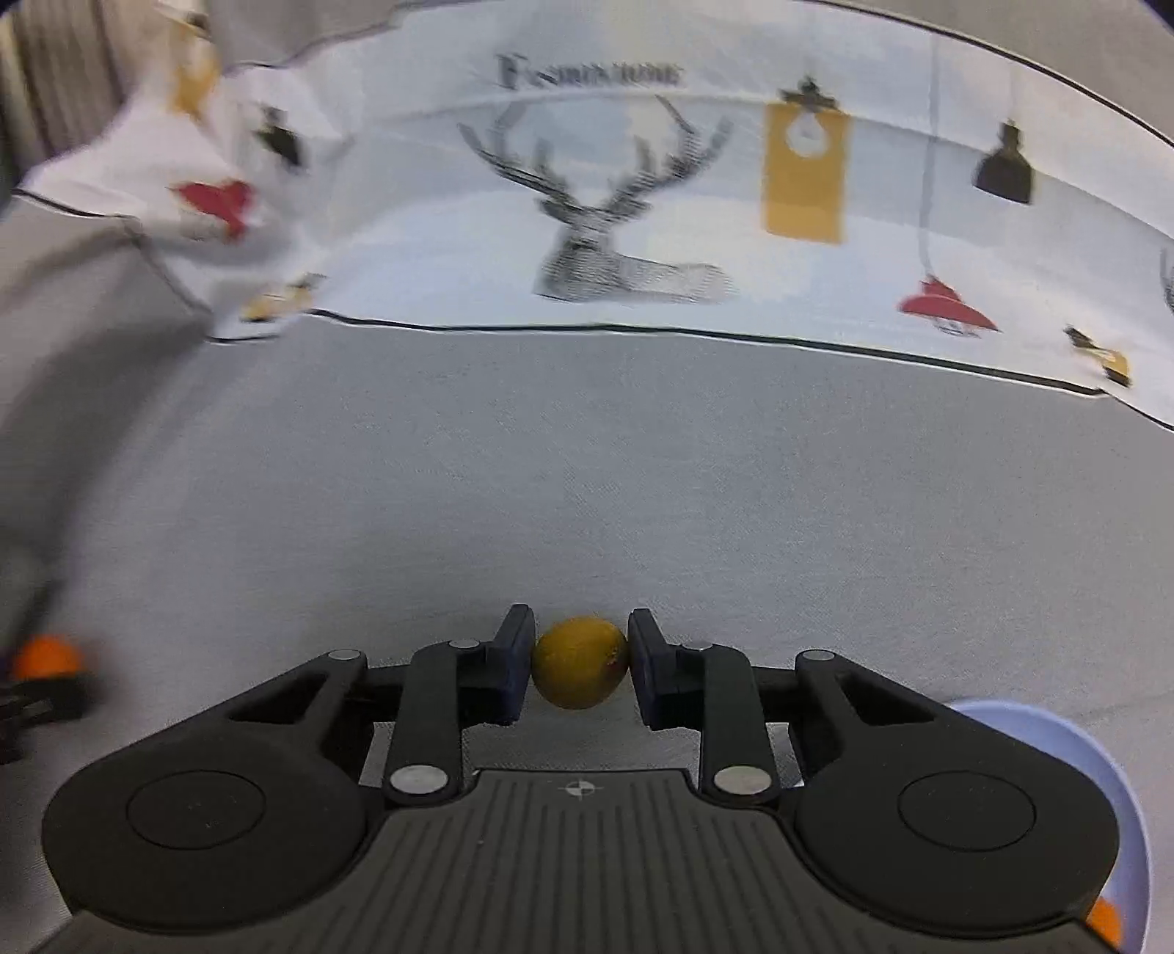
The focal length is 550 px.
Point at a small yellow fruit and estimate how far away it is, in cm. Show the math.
Location: (580, 657)
Edge pixels: (579, 617), (579, 708)
Size in pixels = 708 - 617 = 91 px
Actual size: about 2.3 cm
Depth = focal length * actual size / size in pixels = 550 * 2.3 / 91 = 13.9 cm
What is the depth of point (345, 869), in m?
0.04
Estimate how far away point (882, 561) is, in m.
0.20
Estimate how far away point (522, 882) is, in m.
0.04
